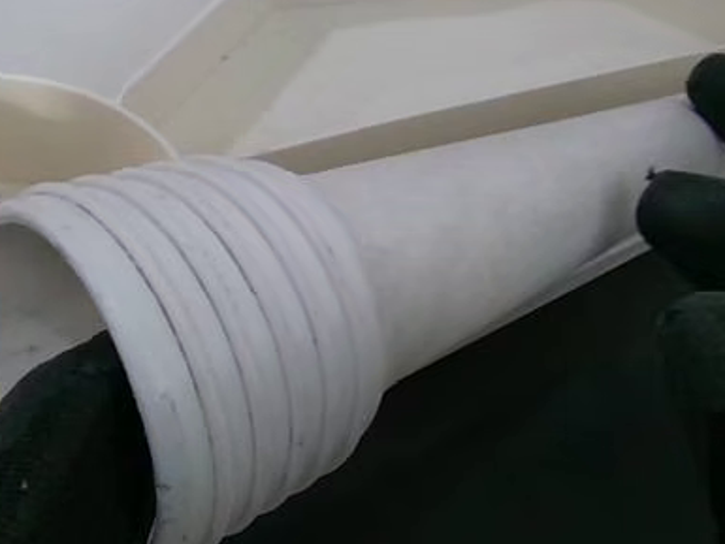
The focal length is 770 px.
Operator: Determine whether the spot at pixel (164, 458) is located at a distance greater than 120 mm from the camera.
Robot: No.
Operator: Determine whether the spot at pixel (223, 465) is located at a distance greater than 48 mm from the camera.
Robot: Yes.
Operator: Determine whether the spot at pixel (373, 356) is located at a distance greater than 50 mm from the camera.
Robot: Yes.
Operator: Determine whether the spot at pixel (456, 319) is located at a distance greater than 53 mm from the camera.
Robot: Yes.
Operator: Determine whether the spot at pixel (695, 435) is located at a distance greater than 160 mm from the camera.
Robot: No.
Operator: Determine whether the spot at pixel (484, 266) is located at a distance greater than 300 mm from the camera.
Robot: No.
